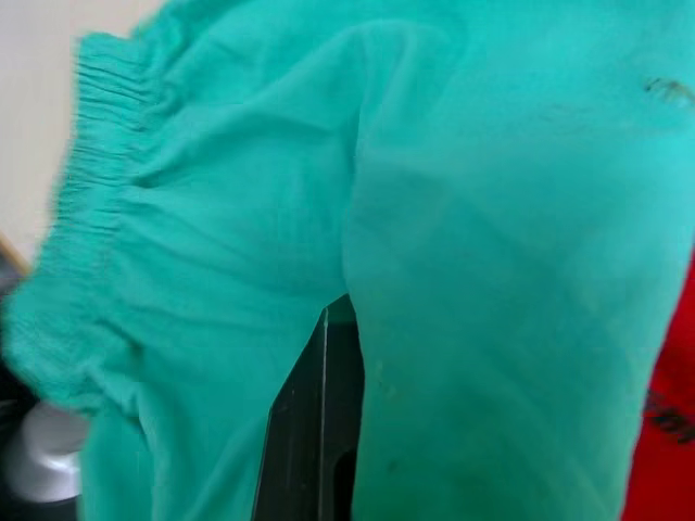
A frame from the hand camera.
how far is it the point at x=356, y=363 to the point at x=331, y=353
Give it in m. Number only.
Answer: 0.005
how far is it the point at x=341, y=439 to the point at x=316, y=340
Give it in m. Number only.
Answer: 0.016
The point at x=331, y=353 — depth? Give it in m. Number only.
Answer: 0.069
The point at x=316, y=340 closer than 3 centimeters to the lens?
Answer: no
